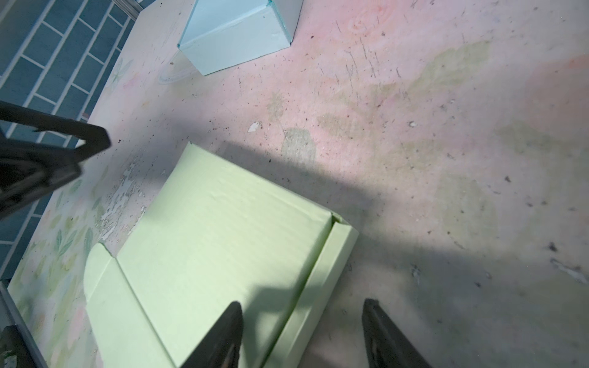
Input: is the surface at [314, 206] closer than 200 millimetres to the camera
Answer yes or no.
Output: Yes.
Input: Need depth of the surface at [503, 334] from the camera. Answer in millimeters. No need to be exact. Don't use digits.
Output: Ninety-four millimetres.
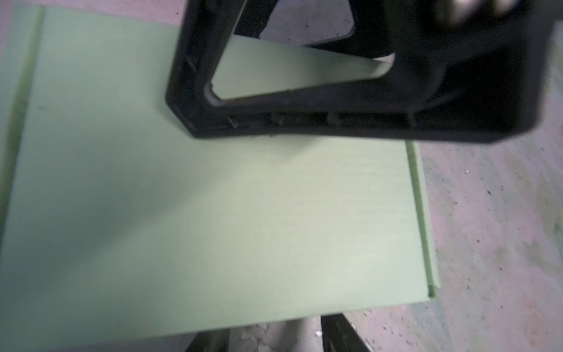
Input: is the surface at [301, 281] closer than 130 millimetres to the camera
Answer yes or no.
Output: Yes.
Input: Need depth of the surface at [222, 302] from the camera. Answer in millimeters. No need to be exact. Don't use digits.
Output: Sixty-two millimetres.
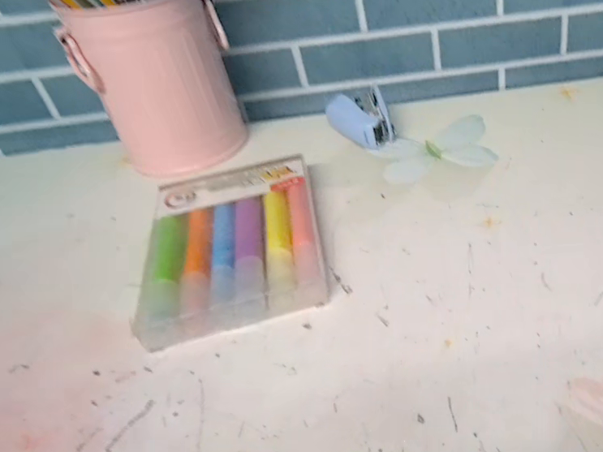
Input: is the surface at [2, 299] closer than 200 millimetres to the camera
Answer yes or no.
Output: No.
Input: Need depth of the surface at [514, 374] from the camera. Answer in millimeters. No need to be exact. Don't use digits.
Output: Two hundred fifty-five millimetres.
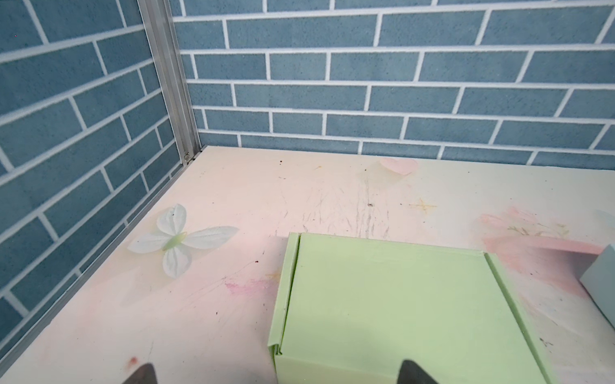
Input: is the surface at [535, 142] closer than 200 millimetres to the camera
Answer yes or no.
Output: No.
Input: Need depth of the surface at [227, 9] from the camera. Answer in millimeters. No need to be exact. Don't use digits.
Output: Four hundred fourteen millimetres.
